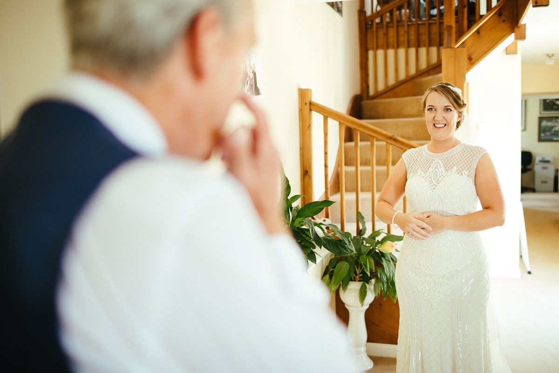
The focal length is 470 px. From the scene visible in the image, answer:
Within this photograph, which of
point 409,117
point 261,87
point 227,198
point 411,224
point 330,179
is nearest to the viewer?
point 227,198

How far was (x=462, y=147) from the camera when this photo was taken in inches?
91.0

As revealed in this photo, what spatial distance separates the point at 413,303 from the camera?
2.35m

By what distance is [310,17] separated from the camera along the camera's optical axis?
402 cm

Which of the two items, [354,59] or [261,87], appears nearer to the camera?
[261,87]

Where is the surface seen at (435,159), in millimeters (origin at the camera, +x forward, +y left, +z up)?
(2355, -783, 137)

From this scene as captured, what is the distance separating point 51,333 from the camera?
1.19 ft

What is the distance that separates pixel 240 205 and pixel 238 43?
18 cm

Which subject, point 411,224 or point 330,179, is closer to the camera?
point 411,224

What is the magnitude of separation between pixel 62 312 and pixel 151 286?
3.0 inches

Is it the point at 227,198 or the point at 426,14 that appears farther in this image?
the point at 426,14

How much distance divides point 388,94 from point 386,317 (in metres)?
3.55

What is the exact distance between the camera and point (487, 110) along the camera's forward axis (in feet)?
17.5

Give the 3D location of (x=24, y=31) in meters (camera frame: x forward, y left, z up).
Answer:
(1.26, 0.69, 0.42)

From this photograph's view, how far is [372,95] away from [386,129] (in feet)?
3.34

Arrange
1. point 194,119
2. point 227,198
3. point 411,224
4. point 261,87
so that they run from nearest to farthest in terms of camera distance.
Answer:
point 227,198 → point 194,119 → point 411,224 → point 261,87

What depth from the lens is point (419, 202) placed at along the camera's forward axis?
235 centimetres

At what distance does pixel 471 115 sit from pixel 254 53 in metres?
3.58

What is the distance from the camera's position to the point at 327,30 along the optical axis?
4605mm

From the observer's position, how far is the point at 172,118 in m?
0.43

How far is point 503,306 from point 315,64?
9.20 feet

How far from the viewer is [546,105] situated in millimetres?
12859

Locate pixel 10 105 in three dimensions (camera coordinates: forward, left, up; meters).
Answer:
(1.26, 0.72, 0.22)
